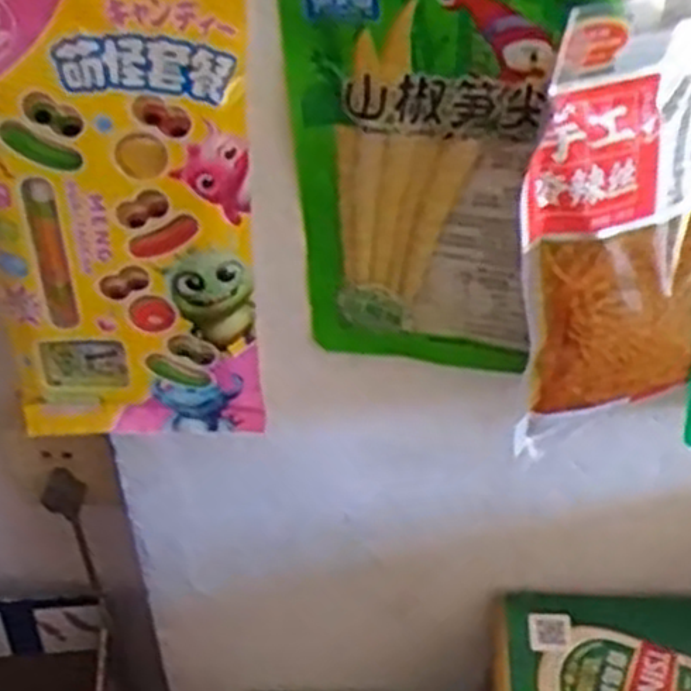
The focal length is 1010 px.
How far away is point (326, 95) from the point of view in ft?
1.735

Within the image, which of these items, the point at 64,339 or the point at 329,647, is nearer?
the point at 64,339

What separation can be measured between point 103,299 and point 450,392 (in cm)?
23.1

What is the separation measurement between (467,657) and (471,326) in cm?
40.6

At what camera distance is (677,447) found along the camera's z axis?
69.0 cm

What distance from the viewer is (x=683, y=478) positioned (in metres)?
0.708

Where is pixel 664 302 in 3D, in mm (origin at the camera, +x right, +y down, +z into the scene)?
(169, -23, 537)

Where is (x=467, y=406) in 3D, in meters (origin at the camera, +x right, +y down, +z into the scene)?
(0.082, 0.041, 0.678)

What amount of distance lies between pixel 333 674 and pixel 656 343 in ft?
1.685

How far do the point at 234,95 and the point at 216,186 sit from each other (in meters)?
0.051

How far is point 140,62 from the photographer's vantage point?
0.510 m

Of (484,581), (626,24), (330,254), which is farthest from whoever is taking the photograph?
(484,581)

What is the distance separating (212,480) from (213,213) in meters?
0.240

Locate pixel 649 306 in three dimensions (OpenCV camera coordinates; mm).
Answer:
(160, -20, 535)

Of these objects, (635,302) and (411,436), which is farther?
(411,436)

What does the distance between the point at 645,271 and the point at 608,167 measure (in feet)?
0.226

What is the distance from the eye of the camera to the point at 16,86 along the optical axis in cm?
52.9

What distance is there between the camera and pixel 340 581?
0.835 metres

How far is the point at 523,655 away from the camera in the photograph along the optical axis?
75.1 centimetres

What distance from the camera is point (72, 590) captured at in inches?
39.34

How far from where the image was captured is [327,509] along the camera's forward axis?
750 millimetres

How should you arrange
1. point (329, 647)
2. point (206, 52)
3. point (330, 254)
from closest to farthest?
point (206, 52) < point (330, 254) < point (329, 647)

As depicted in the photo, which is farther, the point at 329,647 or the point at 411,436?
the point at 329,647
